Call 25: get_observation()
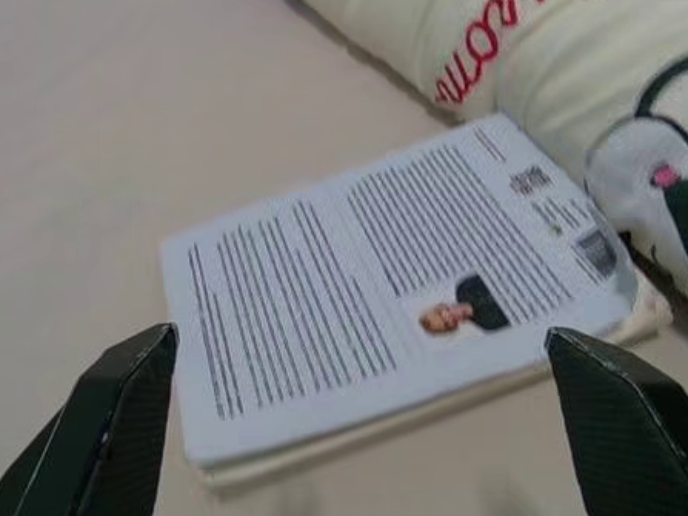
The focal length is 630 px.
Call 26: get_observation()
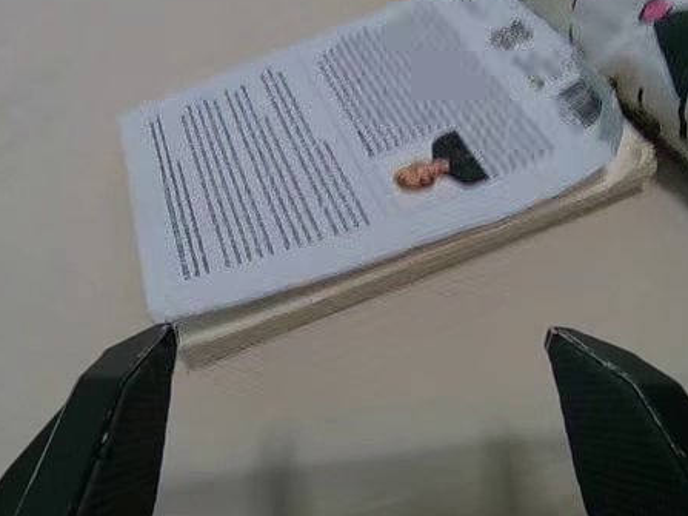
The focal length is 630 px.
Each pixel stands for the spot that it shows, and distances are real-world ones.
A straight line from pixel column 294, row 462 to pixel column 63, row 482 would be 6.6 inches long.
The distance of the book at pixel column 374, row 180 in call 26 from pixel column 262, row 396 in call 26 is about 3.9 inches.
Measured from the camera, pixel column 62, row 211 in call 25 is 15.2 inches away.
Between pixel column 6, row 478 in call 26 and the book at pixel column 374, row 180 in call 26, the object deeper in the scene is the book at pixel column 374, row 180 in call 26.
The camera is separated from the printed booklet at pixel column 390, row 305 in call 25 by 11.1 inches.
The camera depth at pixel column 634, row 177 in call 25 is 10.5 inches.
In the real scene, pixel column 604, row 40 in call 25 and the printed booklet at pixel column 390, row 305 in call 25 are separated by 6.1 inches, point to point.
